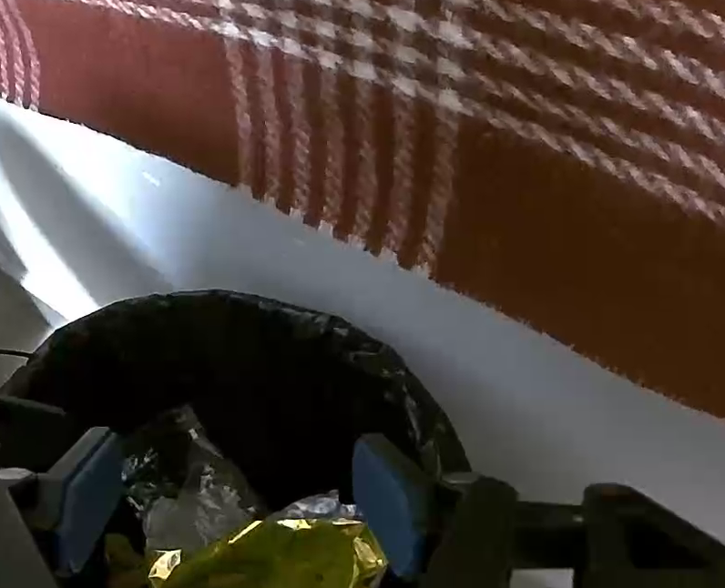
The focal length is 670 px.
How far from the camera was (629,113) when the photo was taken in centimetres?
14.6

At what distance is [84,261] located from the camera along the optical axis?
0.608 meters

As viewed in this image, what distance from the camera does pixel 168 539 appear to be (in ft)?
1.273

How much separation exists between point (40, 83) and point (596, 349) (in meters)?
0.269

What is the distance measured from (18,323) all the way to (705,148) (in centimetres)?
89.7

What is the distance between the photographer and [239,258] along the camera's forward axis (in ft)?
1.333

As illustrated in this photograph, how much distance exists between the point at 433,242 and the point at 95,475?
14.7 centimetres

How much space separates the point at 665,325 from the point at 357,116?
11.1cm

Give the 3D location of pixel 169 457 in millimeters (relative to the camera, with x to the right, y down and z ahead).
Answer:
(-122, 107, 418)

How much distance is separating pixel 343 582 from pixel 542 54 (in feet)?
0.978

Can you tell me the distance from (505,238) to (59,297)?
67.0 centimetres

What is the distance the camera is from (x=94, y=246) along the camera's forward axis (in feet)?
1.840

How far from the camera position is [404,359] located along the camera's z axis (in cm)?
35.4

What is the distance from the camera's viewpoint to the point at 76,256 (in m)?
0.612

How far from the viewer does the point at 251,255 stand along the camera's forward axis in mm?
391

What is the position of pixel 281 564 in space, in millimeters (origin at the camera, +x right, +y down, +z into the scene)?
(-40, 148, 349)

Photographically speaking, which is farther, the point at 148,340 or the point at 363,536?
the point at 148,340

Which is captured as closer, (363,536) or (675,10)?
(675,10)

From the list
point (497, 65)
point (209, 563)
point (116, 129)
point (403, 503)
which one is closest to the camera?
point (403, 503)

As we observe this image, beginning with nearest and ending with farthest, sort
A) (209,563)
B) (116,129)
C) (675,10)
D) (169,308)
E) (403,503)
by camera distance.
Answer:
(403,503)
(675,10)
(116,129)
(209,563)
(169,308)

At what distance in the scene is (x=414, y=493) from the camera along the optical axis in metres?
0.098

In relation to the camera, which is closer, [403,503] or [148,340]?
[403,503]

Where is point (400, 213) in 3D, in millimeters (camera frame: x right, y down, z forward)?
(13, -27, 225)
